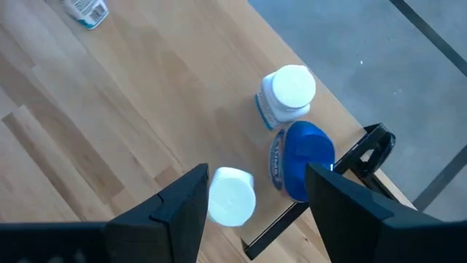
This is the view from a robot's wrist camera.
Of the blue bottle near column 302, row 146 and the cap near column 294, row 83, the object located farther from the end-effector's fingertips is the cap.
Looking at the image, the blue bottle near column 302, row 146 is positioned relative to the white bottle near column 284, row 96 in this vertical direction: down.
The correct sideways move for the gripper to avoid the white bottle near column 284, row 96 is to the left.
